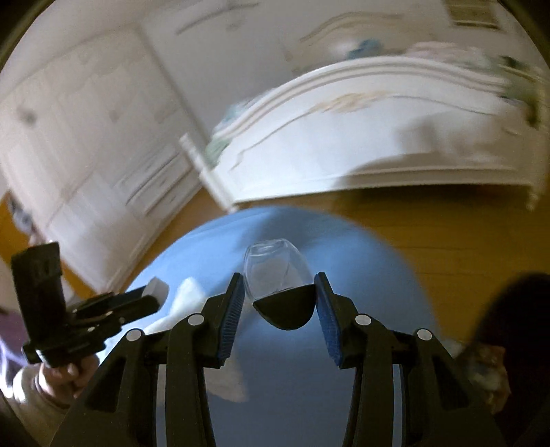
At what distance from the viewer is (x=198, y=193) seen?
2372mm

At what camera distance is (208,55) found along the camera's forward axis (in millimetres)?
1910

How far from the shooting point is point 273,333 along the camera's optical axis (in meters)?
0.189

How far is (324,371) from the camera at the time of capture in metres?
0.141

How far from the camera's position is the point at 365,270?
0.626 feet

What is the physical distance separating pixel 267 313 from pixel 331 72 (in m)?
0.765

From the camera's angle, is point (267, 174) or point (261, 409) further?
point (267, 174)

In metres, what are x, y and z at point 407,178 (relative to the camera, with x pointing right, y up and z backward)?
(0.570, 0.224, -0.783)

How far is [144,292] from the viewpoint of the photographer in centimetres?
18.6

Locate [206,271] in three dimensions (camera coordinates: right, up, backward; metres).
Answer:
(-0.106, -0.062, -0.305)

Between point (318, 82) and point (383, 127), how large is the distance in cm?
29.4

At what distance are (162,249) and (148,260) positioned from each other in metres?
0.194

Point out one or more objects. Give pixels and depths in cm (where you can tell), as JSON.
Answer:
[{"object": "table", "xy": [309, 384], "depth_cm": 13.8}, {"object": "lid", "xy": [157, 288], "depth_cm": 18.9}, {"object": "wooden floor", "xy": [464, 234]}]

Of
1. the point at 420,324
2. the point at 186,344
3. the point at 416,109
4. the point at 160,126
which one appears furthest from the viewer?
the point at 160,126

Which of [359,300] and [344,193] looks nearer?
[359,300]

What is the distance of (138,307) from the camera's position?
0.496 feet

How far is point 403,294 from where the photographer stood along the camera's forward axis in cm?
15.4

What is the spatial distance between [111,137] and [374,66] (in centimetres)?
223.3
